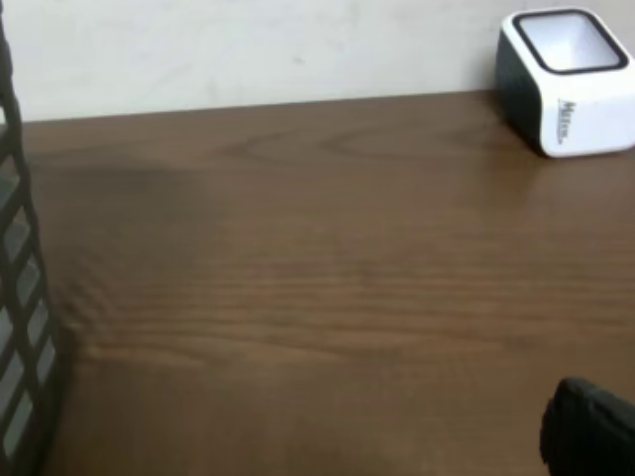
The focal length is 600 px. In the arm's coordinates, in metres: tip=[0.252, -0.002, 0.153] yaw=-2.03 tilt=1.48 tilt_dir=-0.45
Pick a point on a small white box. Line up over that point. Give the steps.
Small white box: pixel (570, 79)
Going straight down, the gripper lands: below the picture
Error right in the picture ≈ 0.230 m
Error up in the picture ≈ 0.365 m
Picture right, in the arm's axes = (cos(yaw), sin(yaw)) = (cos(-2.03), sin(-2.03)) = (-0.443, -0.896)
Picture up, in the arm's axes = (-sin(yaw), cos(yaw)) = (0.896, -0.443)
Move = error right · picture right + error up · picture up = 0.230 · (-0.443, -0.896) + 0.365 · (0.896, -0.443) = (0.225, -0.368) m
Goal = tip + move = (0.252, -0.002) + (0.225, -0.368) = (0.477, -0.370) m
Length of the move = √(0.225² + (-0.368)²) = 0.431 m
Lined up before moving (within 0.02 m)? 0.431 ≥ 0.02, so no
